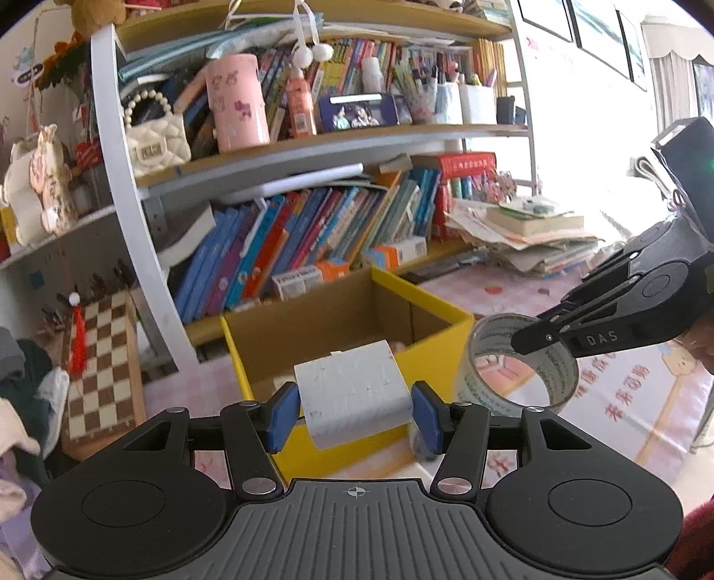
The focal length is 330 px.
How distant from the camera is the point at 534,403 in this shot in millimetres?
352

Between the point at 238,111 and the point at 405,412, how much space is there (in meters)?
0.489

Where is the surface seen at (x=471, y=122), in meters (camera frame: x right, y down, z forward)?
(0.254, -0.414, 0.632)

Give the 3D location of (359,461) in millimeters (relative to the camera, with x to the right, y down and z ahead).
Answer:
(1, 162, 326)

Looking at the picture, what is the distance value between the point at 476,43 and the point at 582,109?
1.083m

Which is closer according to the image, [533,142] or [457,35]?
[457,35]

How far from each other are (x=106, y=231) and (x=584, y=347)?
866 millimetres

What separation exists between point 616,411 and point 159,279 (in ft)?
2.205

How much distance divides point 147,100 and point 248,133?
7.80 inches

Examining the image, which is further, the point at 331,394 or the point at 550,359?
the point at 550,359

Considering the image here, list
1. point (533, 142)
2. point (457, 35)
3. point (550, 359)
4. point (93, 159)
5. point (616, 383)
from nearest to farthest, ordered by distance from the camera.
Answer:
1. point (550, 359)
2. point (616, 383)
3. point (93, 159)
4. point (457, 35)
5. point (533, 142)

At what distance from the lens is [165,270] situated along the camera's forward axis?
1.662ft

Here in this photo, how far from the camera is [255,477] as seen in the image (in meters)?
0.063

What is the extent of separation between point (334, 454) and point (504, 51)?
3.404 feet

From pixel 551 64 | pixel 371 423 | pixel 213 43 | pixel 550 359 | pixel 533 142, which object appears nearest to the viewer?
pixel 371 423

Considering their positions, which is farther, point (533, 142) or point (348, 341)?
point (533, 142)

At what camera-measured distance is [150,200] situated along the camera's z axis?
0.625 metres

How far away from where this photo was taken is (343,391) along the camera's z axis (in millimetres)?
144

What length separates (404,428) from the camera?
1.118 ft

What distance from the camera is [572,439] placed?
0.071 metres

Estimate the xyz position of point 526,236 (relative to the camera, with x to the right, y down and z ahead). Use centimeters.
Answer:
(33.8, -14.3, 59.9)

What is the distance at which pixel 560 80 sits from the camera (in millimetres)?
1089

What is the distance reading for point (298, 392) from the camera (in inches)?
5.67
